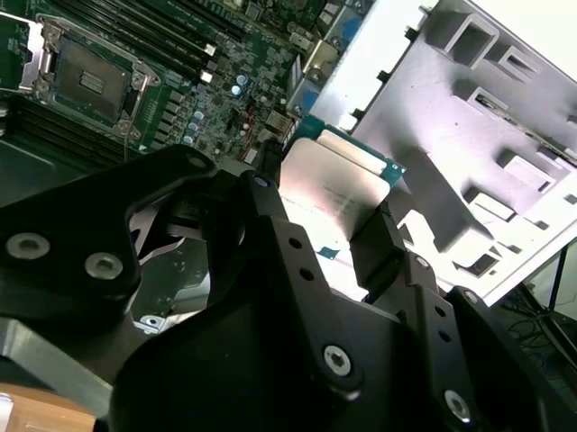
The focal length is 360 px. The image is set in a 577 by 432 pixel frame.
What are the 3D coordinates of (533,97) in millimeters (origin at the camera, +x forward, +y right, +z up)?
(319, 223, 106)

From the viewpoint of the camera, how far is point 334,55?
0.19 meters

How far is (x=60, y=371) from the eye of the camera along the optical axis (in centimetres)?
6.0

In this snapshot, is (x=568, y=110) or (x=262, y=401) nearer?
(x=262, y=401)

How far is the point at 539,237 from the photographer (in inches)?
16.21

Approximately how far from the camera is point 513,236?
0.41 m

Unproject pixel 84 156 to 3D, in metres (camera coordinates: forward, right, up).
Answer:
(0.338, -0.194, 0.056)

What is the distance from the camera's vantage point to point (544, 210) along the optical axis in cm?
39.1

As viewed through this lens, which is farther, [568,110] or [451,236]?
[568,110]

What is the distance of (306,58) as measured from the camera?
0.690 feet

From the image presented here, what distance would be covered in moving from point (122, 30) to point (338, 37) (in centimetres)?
19.2

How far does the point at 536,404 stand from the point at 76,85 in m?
0.36

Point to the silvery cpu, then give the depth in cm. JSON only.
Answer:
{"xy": [333, 184], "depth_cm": 14.2}

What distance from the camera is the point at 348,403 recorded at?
59mm

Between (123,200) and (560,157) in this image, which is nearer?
(123,200)

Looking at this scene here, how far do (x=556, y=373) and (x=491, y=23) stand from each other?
209.8cm

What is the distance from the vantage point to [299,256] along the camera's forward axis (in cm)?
8.5

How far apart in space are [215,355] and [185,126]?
0.29m
